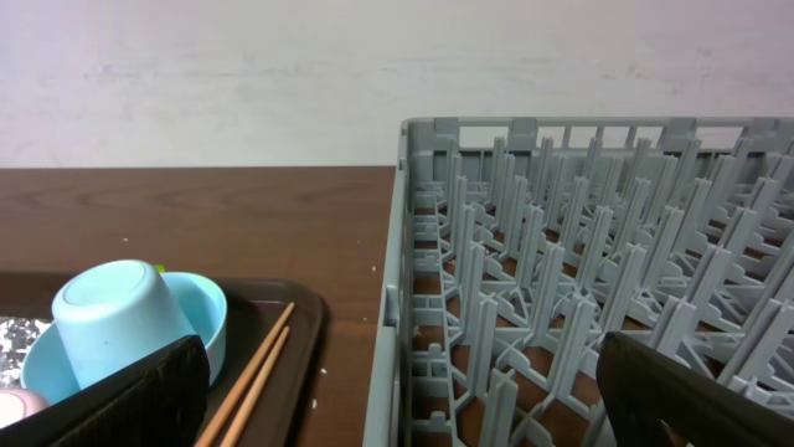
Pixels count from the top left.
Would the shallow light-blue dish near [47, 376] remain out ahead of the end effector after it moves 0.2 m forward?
Nope.

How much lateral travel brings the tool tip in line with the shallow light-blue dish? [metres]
Left by 0.217 m.

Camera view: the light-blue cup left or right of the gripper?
Left.

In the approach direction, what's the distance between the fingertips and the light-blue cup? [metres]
Around 0.118 m.

